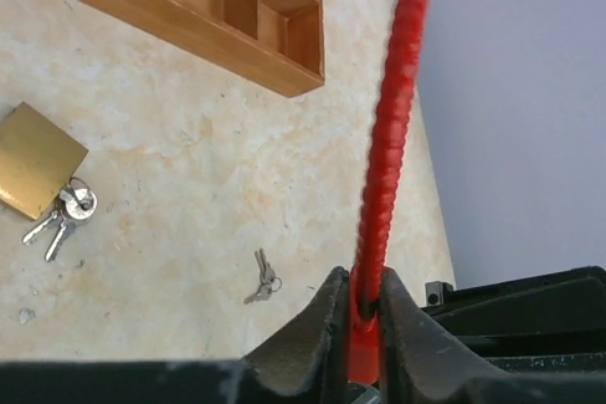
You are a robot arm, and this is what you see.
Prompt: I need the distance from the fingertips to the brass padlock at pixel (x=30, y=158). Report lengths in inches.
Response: 9.4 inches

